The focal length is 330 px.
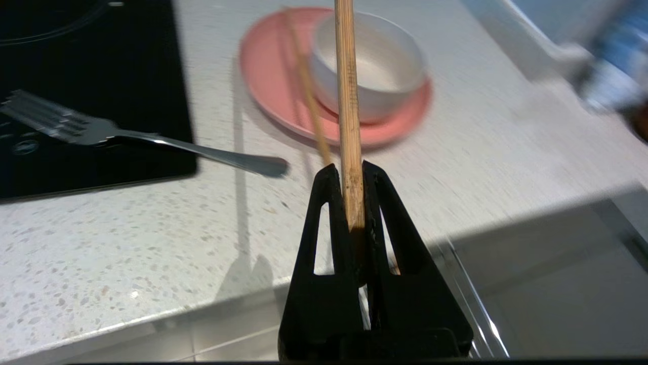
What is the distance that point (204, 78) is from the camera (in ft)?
1.081

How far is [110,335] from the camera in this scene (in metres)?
0.210

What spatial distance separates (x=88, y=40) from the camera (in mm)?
321

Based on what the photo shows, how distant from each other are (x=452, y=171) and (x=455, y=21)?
0.276 meters

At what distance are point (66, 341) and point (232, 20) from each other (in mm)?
346

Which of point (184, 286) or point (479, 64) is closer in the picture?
point (184, 286)

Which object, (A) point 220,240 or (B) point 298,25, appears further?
(B) point 298,25

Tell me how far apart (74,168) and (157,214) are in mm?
75

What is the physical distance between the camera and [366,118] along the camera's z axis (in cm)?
31.5

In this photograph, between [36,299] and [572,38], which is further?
[572,38]

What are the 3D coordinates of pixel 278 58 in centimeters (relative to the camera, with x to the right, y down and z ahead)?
(-4.7, -13.7, 34.8)

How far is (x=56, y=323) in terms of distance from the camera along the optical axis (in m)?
0.204

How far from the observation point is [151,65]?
1.047ft

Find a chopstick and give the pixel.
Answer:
(347, 102)

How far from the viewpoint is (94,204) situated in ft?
0.806

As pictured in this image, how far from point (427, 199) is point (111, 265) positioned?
0.261 m

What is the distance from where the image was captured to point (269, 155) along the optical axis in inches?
11.77

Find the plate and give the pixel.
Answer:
(284, 81)

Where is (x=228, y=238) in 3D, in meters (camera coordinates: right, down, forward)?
(-0.073, 0.039, 0.253)

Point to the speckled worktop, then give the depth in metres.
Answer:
[152,244], 0.239 metres
